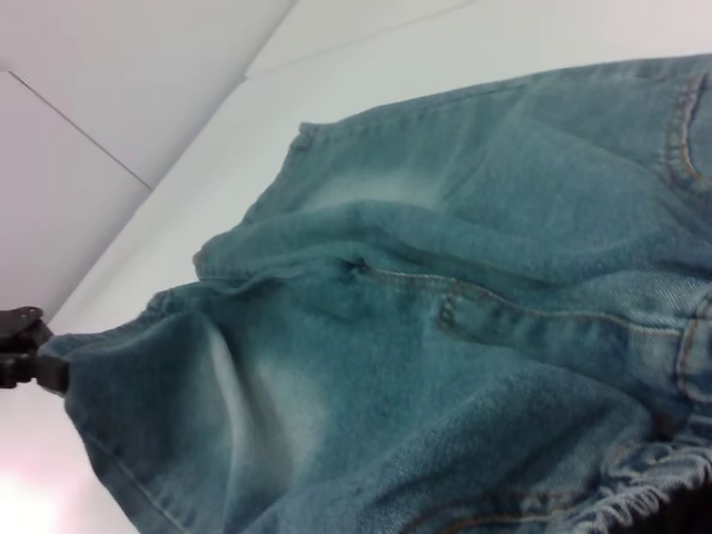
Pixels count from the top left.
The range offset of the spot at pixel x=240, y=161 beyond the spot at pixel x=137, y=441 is 26.2 cm.
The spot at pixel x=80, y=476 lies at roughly 52.6 cm from the camera.
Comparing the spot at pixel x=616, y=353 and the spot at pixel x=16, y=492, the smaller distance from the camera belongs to the spot at pixel x=616, y=353.
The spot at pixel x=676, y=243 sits 25.5 cm from the camera.
